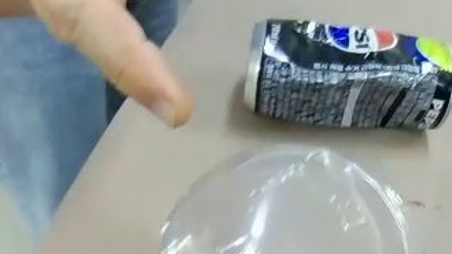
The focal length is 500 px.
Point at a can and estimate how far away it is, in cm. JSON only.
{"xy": [327, 74], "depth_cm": 24.5}
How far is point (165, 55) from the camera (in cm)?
30.3
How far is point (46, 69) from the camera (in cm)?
45.7
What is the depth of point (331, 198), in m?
0.130
